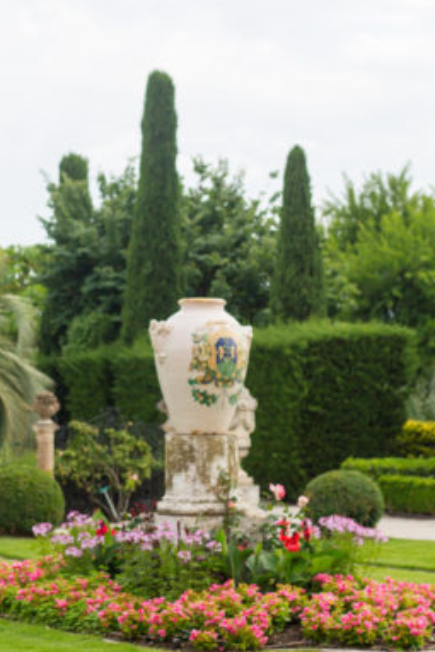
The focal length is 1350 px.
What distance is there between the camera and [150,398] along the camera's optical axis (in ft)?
73.7

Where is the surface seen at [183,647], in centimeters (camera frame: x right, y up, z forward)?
(-20, -186, 782)

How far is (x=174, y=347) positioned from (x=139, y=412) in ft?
41.8

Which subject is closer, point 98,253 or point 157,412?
point 157,412

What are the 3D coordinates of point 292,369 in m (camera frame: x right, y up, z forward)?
(1.14, -0.66, 20.53)

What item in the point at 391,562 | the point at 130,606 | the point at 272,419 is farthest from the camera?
the point at 272,419

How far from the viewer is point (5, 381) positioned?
71.8 ft

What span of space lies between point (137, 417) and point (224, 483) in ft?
42.8

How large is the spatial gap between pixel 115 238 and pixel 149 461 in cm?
1175

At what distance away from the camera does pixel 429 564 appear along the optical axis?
12.4 meters

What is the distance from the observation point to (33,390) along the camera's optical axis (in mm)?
21893

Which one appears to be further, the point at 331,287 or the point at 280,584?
the point at 331,287

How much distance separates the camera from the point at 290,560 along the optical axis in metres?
8.65

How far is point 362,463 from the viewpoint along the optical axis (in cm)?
2022

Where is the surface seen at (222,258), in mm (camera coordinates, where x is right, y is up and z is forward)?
(107, 1411, 28317)

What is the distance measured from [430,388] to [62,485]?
8.39 m

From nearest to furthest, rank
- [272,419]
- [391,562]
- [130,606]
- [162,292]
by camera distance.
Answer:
[130,606] < [391,562] < [272,419] < [162,292]

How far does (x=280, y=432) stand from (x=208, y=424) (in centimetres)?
1042

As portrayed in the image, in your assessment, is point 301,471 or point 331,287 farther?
point 331,287

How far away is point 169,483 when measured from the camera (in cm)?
1039

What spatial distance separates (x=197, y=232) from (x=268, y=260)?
5.43ft

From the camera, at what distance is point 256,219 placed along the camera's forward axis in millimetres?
29434

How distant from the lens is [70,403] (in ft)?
82.5
